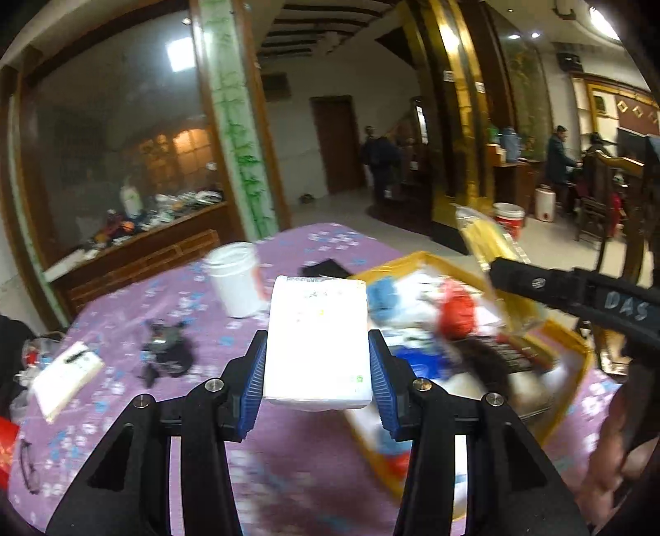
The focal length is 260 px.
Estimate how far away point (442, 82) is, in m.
1.407
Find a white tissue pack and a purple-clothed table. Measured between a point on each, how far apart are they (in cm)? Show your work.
White tissue pack: pixel (316, 338), depth ~ 10.8 cm
Purple-clothed table: pixel (123, 314), depth ~ 48.1 cm
Offset across the image ~ 47.4 cm
Depth offset = 48.1 - 10.8 = 37.3 cm
Total distance = sqrt(offset across the image**2 + depth offset**2) = sqrt(47.4**2 + 37.3**2) = 60.3 cm
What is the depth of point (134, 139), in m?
0.962
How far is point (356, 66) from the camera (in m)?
3.833
